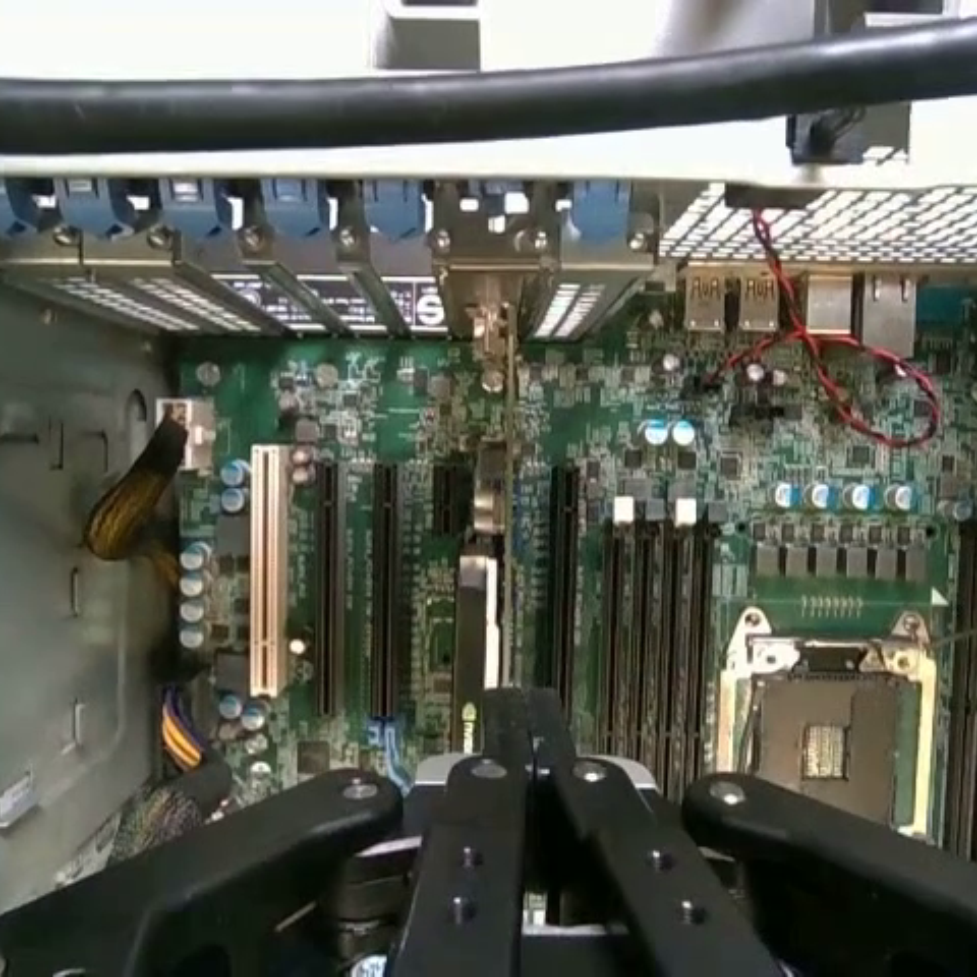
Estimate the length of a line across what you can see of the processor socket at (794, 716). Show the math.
Physical size ≈ 7.7 cm
Endpoints: (718, 712), (934, 725)
Size in pixels = √((934 - 718)² + (725 - 712)²) = 216 px
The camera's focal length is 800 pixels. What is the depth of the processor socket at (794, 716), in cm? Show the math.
Depth = focal length × physical size / size in pixels = 800 × 7.7 / 216 = 28.5 cm
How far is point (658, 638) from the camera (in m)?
0.279
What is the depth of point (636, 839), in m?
0.092
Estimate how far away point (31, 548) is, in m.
0.206
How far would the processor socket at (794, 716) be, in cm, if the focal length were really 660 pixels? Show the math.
Depth = focal length × physical size / size in pixels = 660 × 7.7 / 216 = 23.5 cm
